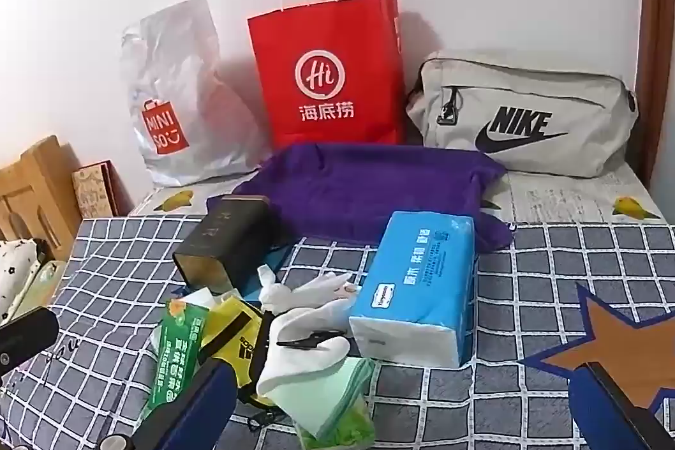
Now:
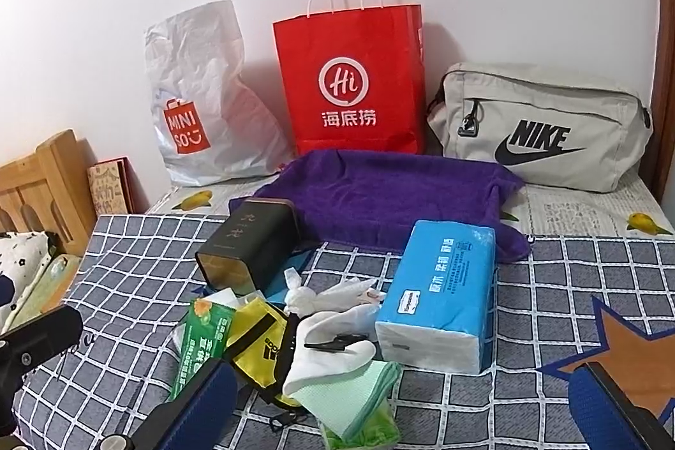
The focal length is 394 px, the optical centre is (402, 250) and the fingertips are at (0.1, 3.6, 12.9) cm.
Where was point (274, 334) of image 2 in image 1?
[249, 332]
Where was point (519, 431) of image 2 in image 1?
[500, 426]
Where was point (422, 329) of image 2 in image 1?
[396, 322]
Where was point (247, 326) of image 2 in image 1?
[222, 325]
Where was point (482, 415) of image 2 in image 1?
[462, 410]
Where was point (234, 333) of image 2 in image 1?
[208, 333]
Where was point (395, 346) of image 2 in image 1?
[371, 342]
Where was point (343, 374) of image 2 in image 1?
[316, 372]
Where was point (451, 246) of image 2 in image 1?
[427, 236]
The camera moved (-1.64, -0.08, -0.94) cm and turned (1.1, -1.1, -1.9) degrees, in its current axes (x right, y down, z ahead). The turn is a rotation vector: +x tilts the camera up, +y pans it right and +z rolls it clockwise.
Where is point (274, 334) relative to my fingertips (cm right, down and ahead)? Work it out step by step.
Same point in image 1: (249, 332)
Lens distortion: too large to triangulate
Depth by eye ≈ 33.6 cm
Right of the camera ≈ -11.6 cm
Down from the camera ≈ 7.6 cm
Offset = (right, down, depth) - fingertips = (-11.6, 7.6, 33.6) - (0.1, 3.6, 12.9) = (-11.7, 4.0, 20.7) cm
If I closed now, would that point be between the fingertips? no
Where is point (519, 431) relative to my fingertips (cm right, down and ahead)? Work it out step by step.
Same point in image 1: (500, 426)
Lens distortion: too large to triangulate
Depth by eye ≈ 26.9 cm
Right of the camera ≈ 9.0 cm
Down from the camera ≈ 13.9 cm
Offset = (right, down, depth) - fingertips = (9.0, 13.9, 26.9) - (0.1, 3.6, 12.9) = (8.9, 10.3, 14.0) cm
If I closed now, would that point be between the fingertips? no
